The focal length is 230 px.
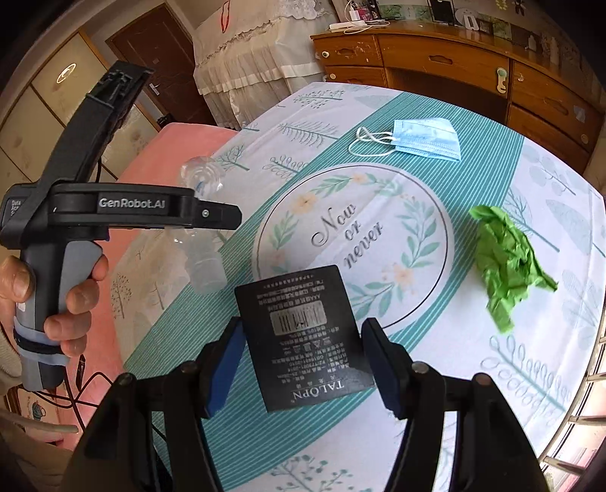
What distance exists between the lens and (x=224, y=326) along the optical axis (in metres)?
0.23

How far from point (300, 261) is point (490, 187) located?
0.749 ft

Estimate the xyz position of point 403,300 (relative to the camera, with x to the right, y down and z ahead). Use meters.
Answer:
(0.083, 0.033, 0.176)

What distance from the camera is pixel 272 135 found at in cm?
36.7

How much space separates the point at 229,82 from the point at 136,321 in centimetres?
163.5

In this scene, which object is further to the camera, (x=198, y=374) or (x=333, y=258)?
(x=333, y=258)

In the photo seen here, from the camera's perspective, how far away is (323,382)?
106 mm

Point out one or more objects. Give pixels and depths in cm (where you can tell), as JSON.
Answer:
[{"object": "blue face mask", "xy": [426, 140], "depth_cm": 22.3}, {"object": "flat black carton", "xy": [303, 337], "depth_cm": 11.4}, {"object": "crumpled green paper", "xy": [506, 261]}]

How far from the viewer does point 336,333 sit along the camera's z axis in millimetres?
114

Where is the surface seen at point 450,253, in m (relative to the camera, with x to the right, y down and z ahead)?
(0.131, -0.006, 0.176)

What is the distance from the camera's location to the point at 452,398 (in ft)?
0.20

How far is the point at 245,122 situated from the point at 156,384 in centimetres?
185.0

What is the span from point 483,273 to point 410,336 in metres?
0.08

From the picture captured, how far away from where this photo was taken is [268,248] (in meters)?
0.25

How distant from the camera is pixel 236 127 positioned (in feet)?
5.39

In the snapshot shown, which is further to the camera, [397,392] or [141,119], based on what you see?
[141,119]

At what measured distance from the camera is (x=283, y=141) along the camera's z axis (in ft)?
1.12

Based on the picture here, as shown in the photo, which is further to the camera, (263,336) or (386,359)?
(263,336)
